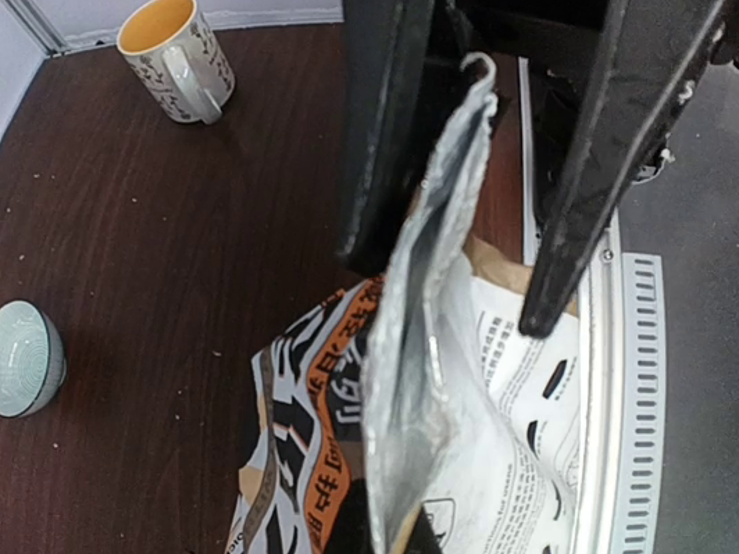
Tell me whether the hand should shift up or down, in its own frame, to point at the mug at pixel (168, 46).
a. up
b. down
a
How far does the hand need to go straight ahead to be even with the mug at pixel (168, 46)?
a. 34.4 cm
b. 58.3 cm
a
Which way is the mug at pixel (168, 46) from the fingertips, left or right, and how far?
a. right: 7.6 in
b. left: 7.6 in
b
